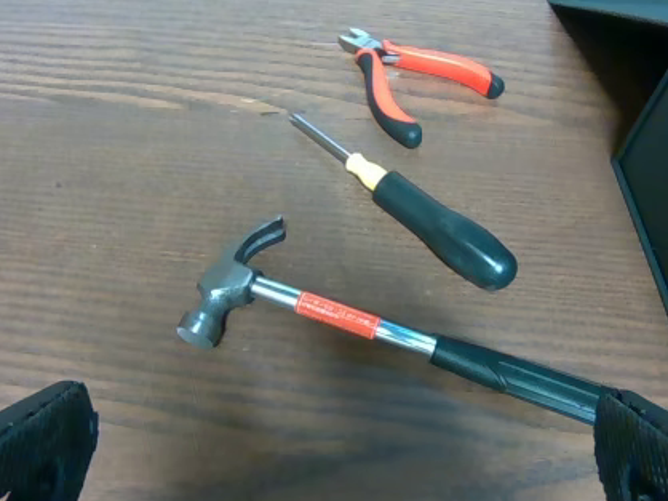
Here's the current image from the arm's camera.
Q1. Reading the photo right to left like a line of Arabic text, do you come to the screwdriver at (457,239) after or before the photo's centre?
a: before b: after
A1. a

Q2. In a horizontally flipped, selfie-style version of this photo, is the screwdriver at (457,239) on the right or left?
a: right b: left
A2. b

